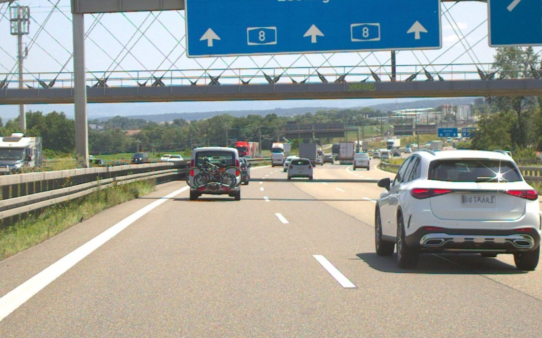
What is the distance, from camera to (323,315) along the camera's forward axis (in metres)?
15.4

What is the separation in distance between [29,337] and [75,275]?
660cm

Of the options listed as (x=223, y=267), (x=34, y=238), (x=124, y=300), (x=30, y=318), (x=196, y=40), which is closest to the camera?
(x=30, y=318)

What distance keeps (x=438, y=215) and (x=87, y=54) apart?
38658 mm

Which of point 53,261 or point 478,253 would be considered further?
point 53,261

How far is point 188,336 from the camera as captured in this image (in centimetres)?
1350

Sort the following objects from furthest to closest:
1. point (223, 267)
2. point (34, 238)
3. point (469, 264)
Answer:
point (34, 238) > point (223, 267) > point (469, 264)

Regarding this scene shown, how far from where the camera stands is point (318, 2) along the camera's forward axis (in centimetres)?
5674

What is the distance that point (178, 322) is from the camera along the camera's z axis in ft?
48.0

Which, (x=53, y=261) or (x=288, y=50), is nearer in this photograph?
(x=53, y=261)

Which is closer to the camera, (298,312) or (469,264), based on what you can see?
(298,312)

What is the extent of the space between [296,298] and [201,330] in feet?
11.4

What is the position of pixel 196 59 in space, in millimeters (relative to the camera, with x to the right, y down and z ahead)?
(-2715, -3932, 56823)

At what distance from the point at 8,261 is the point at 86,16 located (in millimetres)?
35382

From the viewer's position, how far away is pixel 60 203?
3315 cm

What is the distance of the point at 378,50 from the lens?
56.8 metres

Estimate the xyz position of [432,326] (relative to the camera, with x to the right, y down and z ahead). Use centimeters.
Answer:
(150, 145, 1453)

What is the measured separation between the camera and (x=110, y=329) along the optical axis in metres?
13.9

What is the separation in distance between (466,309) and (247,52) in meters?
41.0

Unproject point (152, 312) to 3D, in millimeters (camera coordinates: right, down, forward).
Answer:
(-1176, 1416, 15548)

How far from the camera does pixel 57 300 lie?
16651mm

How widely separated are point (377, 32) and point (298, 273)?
36404 mm

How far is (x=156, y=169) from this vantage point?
7671 centimetres
